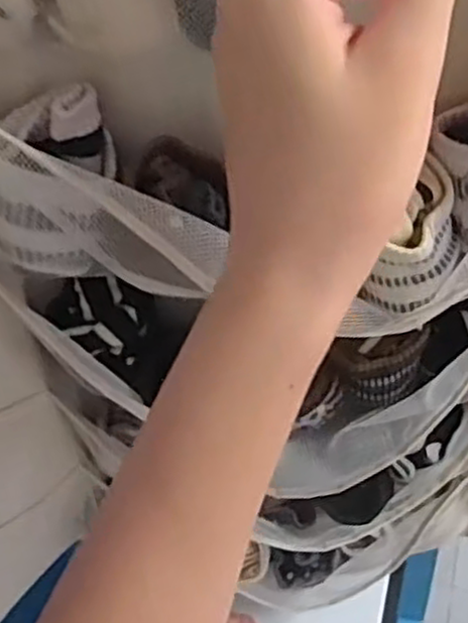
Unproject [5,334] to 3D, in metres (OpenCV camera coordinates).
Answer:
(-0.116, 0.014, 0.393)

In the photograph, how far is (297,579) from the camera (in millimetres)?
556

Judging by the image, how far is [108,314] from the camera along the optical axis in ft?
1.291

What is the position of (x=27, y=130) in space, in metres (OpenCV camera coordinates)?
(-0.084, -0.072, 0.322)

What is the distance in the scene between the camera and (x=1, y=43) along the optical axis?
0.968 feet

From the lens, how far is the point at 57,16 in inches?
11.59

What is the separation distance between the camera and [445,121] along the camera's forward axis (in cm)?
34.7

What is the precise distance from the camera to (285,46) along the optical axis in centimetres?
18.1

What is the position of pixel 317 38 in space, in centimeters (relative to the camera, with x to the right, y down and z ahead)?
(2.0, -6.2, 18.0)

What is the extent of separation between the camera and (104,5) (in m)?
0.276

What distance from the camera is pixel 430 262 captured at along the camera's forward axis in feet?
1.123

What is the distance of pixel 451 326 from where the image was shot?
411 mm
